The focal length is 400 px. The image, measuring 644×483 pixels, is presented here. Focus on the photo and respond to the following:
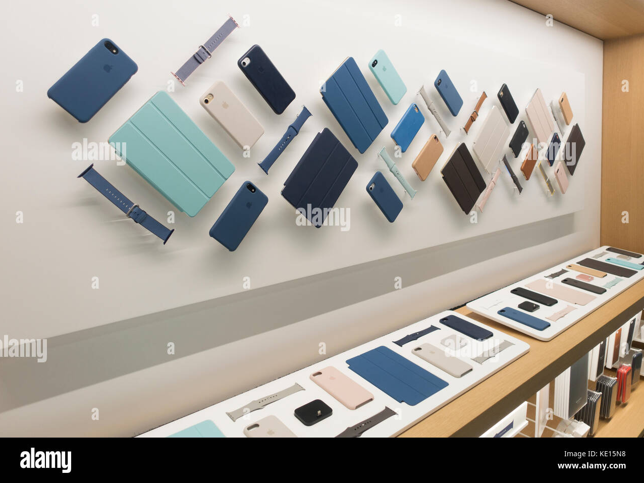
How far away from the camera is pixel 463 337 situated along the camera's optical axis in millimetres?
1291

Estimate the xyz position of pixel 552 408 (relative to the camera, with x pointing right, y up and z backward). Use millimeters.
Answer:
(902, -652, -1568)

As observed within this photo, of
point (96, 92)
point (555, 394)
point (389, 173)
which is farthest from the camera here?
point (555, 394)

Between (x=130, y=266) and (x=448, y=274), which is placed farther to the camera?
(x=448, y=274)

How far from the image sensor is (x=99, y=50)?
0.76m

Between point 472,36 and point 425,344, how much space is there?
3.79 ft

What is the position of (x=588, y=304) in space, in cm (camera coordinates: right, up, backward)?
(100, -24, -150)

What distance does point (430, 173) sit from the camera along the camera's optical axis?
139 centimetres

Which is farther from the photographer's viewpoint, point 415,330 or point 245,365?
point 415,330

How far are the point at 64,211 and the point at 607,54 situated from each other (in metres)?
2.74

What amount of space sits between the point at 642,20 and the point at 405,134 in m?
1.61

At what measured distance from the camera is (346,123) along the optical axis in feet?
3.67

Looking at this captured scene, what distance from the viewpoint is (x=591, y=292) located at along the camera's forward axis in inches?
63.8

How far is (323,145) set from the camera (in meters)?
1.08

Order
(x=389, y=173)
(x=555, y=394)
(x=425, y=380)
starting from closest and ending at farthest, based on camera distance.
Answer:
(x=425, y=380) < (x=389, y=173) < (x=555, y=394)

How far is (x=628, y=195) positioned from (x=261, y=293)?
2.27 m

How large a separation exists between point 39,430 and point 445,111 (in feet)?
4.72

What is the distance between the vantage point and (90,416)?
0.88 meters

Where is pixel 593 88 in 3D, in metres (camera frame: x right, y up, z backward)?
(1.50, 0.85, -2.21)

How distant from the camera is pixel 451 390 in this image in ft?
3.33

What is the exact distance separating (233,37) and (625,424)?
2.20m

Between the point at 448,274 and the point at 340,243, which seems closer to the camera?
the point at 340,243

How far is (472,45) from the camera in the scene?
1.42m
